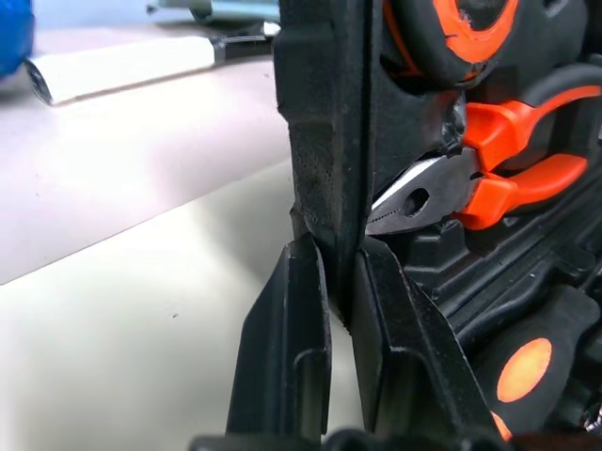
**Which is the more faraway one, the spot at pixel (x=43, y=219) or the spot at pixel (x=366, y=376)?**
The spot at pixel (x=43, y=219) is farther.

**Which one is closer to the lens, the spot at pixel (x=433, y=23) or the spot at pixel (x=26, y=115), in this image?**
The spot at pixel (x=433, y=23) sits closer.

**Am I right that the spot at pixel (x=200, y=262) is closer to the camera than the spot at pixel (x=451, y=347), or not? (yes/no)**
no

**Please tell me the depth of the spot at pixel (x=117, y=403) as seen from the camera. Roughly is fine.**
Roughly 108 mm.

